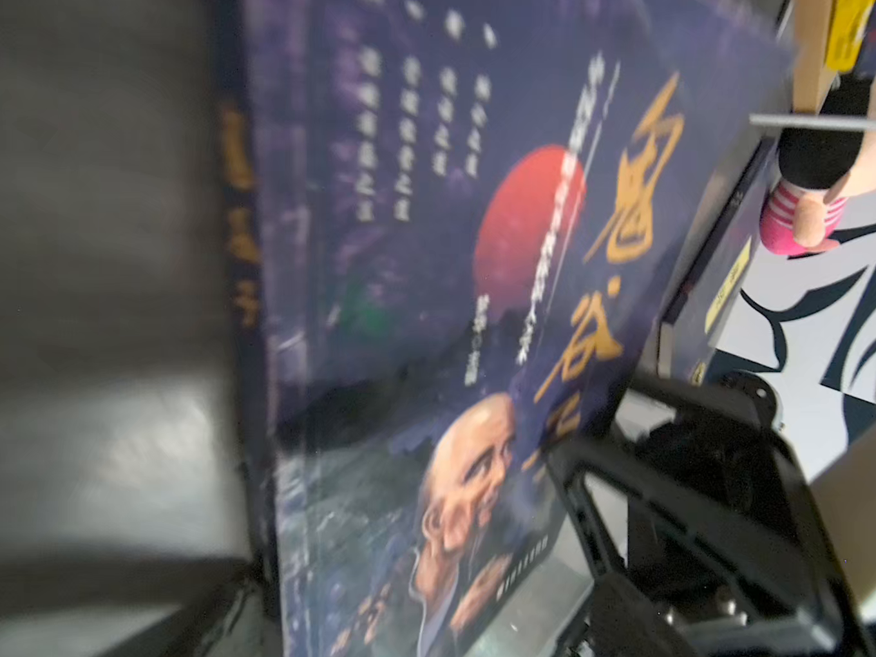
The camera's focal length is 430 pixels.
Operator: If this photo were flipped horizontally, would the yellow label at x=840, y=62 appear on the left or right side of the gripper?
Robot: Left.
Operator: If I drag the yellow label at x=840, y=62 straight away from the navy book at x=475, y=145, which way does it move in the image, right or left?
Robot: Right.
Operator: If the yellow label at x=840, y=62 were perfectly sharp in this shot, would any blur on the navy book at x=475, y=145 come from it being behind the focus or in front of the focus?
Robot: In front of the focus.
